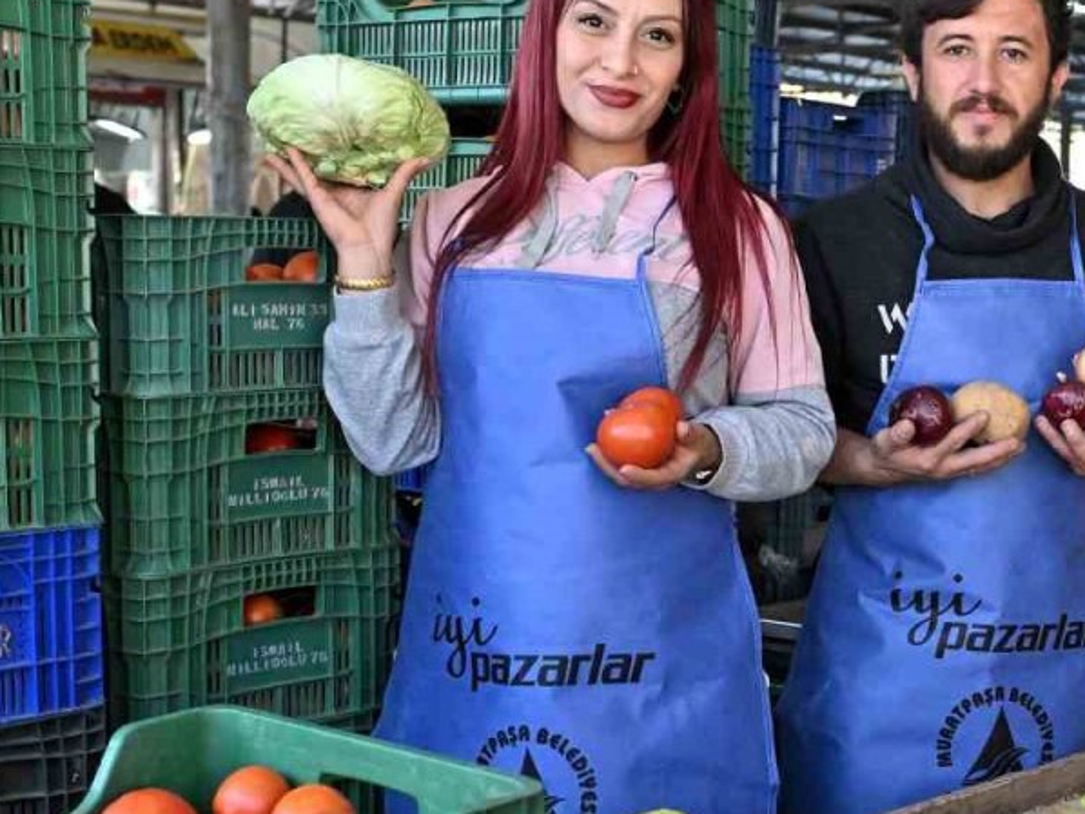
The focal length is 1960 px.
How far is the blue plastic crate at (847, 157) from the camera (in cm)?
573.0
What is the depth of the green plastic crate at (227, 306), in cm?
302.7
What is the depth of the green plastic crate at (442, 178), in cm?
400.4
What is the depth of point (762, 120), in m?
5.29
